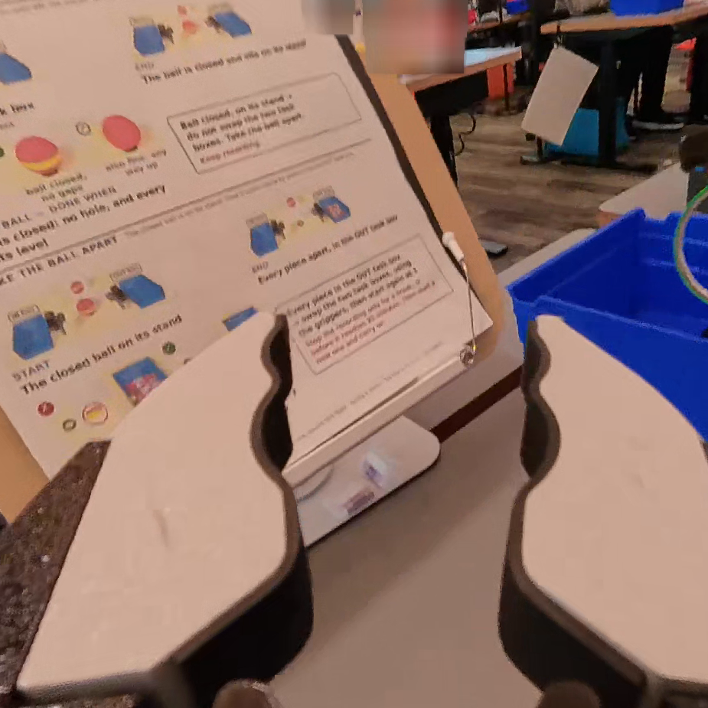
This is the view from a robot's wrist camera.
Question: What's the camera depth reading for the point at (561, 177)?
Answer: 131.4 inches

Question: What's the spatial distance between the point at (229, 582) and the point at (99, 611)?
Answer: 0.5 inches

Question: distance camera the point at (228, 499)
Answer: 3.2 inches

